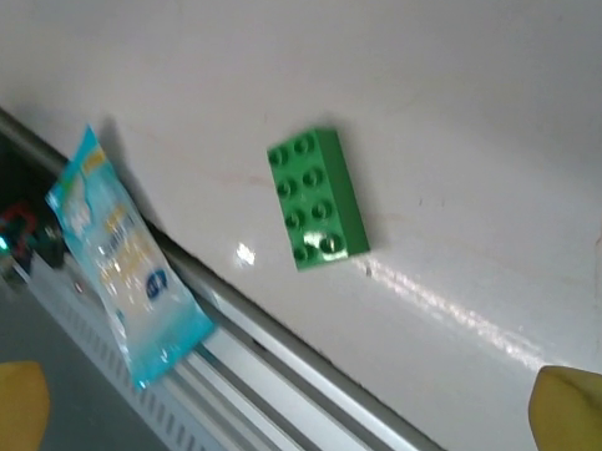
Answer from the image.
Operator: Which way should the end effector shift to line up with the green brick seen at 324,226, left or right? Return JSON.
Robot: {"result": "right"}
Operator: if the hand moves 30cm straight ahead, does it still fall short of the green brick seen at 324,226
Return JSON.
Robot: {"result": false}
